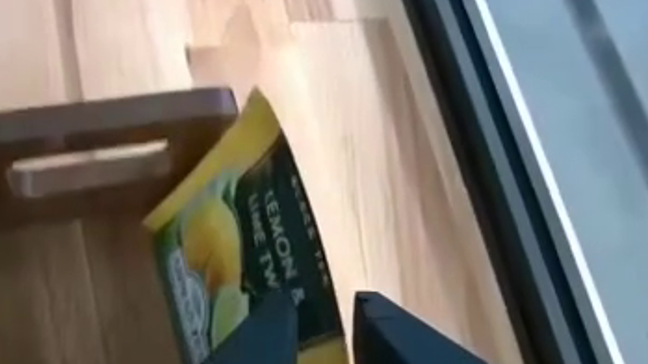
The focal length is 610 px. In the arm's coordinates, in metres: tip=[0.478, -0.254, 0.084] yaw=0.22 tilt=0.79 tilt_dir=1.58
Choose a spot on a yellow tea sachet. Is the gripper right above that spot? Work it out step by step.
Yellow tea sachet: pixel (240, 244)
Spot straight below the gripper: (325, 336)
Gap right in the picture ≈ -0.015 m
Gap up in the picture ≈ 0.024 m
Picture right, in the arm's axes = (cos(yaw), sin(yaw)) = (cos(0.22), sin(0.22)) = (0.976, 0.218)
Picture up, in the arm's axes = (-sin(yaw), cos(yaw)) = (-0.218, 0.976)
Move = gap right × picture right + gap up × picture up = -0.015 × (0.976, 0.218) + 0.024 × (-0.218, 0.976) = (-0.020, 0.020) m
Goal = tip + move = (0.478, -0.254) + (-0.020, 0.020) = (0.458, -0.234) m
Distance to move = √((-0.020)² + 0.020²) = 0.028 m
Lined up (within 0.02 m)? 0.028 ≥ 0.02, so no
